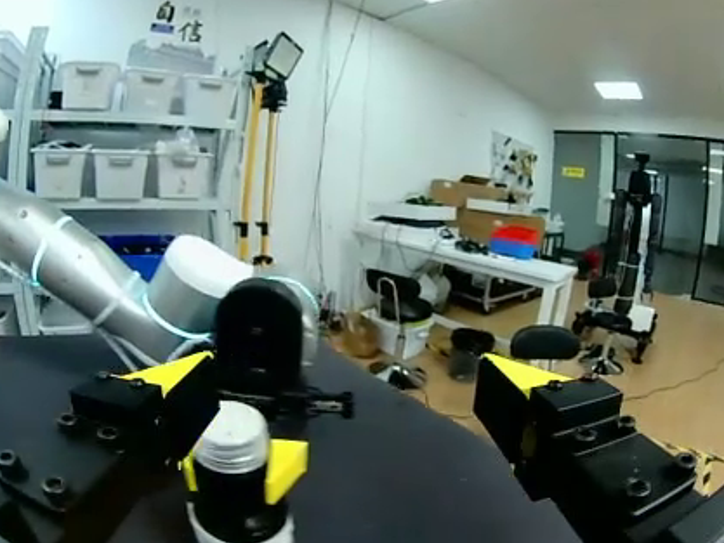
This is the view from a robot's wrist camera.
[request] How far does the camera sit from the bottle at <242, 528>?
[reply] About 0.5 feet
[request] The spot at pixel <469, 358>: less than 3 feet from camera?
[reply] No
[request] How far does the camera sit from the spot at pixel <287, 141>?
[reply] About 7.4 feet
[request] what is distance of the spot at pixel <502, 127> to the camera
[reply] About 11.8 feet
[request] Which of these is closer to the viewer: the spot at pixel <153, 58> or the spot at pixel <624, 295>?
[reply] The spot at pixel <153, 58>
